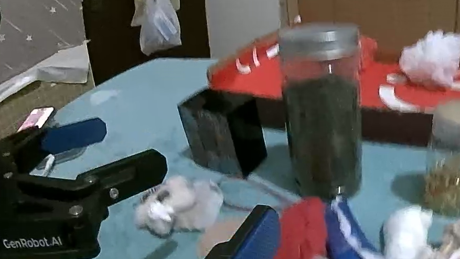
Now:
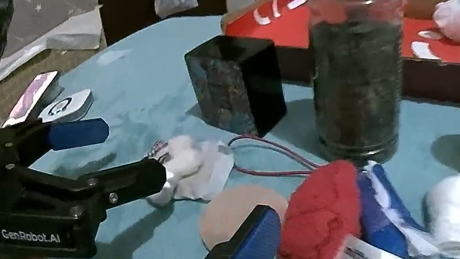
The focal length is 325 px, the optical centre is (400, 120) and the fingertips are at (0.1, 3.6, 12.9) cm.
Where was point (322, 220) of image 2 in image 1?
[296, 243]
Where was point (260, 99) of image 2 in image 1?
[243, 144]
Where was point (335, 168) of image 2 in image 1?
[307, 203]
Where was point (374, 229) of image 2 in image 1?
[338, 252]
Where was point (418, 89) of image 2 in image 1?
[381, 134]
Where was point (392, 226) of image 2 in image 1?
[352, 250]
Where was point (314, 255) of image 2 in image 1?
out of view
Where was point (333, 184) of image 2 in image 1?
[305, 215]
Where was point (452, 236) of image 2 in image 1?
[402, 257]
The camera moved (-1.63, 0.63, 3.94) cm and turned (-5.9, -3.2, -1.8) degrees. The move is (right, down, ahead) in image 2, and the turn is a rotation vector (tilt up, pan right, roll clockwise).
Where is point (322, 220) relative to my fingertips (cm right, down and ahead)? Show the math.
Same point in image 1: (296, 243)
Lens distortion: too large to triangulate
Depth ≈ 13.0 cm
Right of the camera ≈ -3.3 cm
Down from the camera ≈ 4.2 cm
From the fingertips = (right, down, depth) - fingertips = (-3.3, 4.2, 13.0) - (0.1, 3.6, 12.9) = (-3.4, 0.6, 0.1) cm
Is that point where the fingertips would close? maybe
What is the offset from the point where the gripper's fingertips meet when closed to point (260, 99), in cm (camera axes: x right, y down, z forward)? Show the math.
Same point in image 1: (243, 144)
Lens distortion: too large to triangulate
Depth ≈ 22.2 cm
Right of the camera ≈ -10.3 cm
Down from the camera ≈ -1.6 cm
From the fingertips = (right, down, depth) - fingertips = (-10.3, -1.6, 22.2) - (0.1, 3.6, 12.9) = (-10.4, -5.2, 9.3) cm
Is that point where the fingertips would close? no
